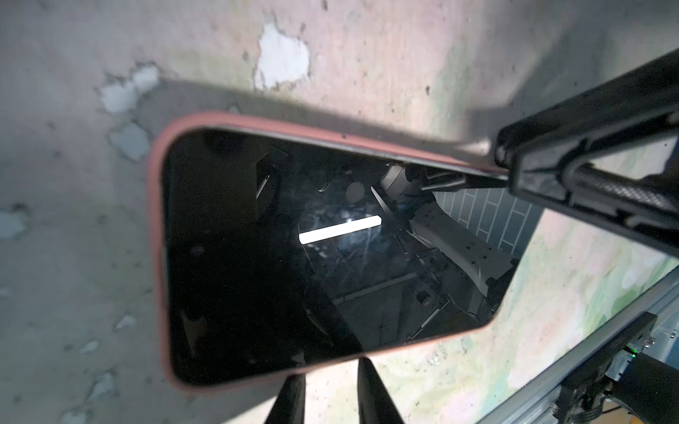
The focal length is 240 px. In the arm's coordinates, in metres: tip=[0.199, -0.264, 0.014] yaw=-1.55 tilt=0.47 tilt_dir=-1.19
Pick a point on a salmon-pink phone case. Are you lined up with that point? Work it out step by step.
Salmon-pink phone case: pixel (156, 227)
Going straight down, the gripper lands at: (324, 363)
Error right in the picture ≈ -0.047 m
Error up in the picture ≈ 0.059 m
Picture right, in the arm's axes = (cos(yaw), sin(yaw)) = (cos(-1.55), sin(-1.55)) = (0.021, -1.000)
Picture up, in the arm's axes = (-sin(yaw), cos(yaw)) = (1.000, 0.021)
Move = error right × picture right + error up × picture up = -0.047 × (0.021, -1.000) + 0.059 × (1.000, 0.021) = (0.058, 0.048) m
New position = tip + move = (0.199, -0.264) + (0.058, 0.048) = (0.257, -0.216) m
Distance to move = √(0.058² + 0.048²) = 0.075 m
Lined up (within 0.02 m)? 0.075 ≥ 0.02, so no
